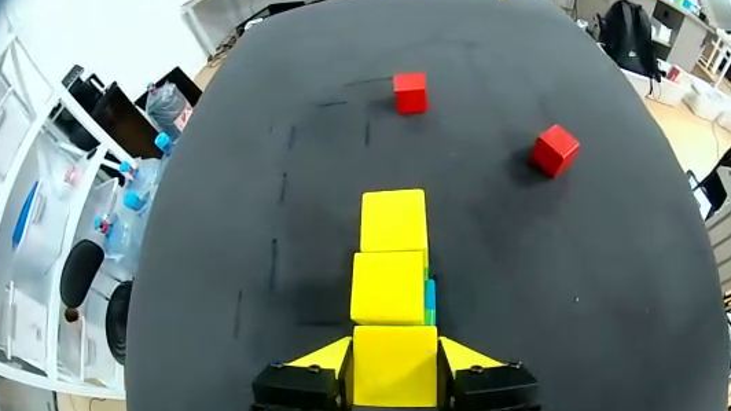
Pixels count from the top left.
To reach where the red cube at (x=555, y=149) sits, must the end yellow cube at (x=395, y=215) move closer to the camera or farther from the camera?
farther
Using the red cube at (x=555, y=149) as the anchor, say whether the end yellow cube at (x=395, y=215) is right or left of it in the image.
left
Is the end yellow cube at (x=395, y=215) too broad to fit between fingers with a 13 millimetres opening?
yes
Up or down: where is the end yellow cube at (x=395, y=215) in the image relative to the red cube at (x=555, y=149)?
down
